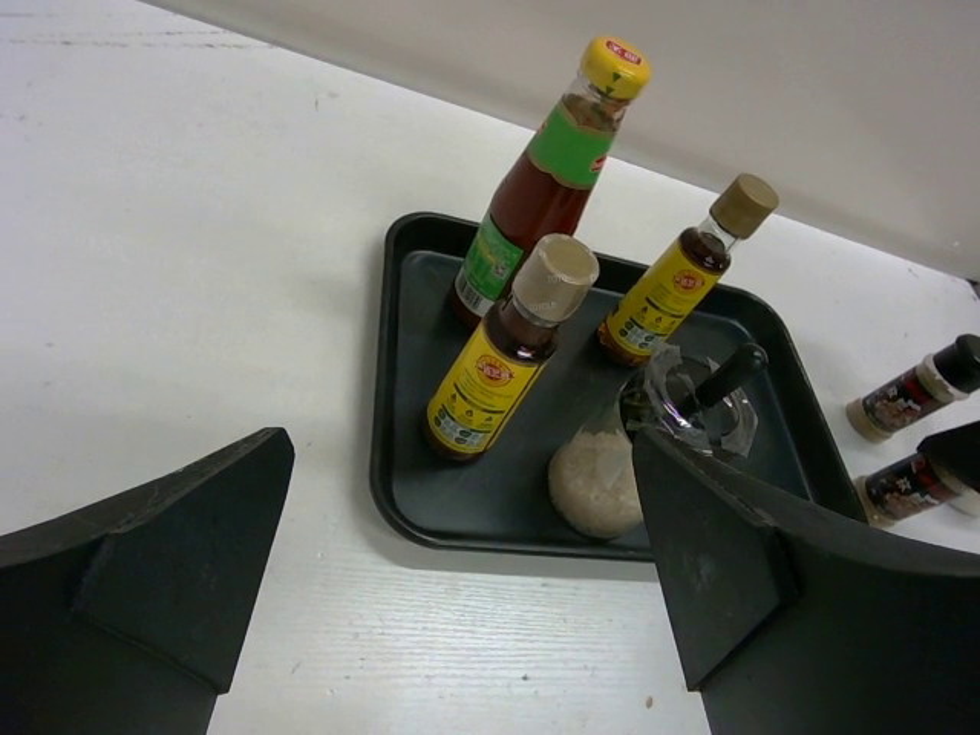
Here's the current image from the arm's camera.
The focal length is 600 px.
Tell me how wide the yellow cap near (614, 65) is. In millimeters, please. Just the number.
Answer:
30
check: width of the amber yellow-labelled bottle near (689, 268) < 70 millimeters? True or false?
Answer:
True
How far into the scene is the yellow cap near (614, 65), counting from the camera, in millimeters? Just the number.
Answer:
270
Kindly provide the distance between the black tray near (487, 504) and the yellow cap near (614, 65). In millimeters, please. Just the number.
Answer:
233
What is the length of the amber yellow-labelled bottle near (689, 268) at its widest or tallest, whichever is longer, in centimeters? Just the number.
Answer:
15.2
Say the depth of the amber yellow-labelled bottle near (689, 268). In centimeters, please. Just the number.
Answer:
36.6
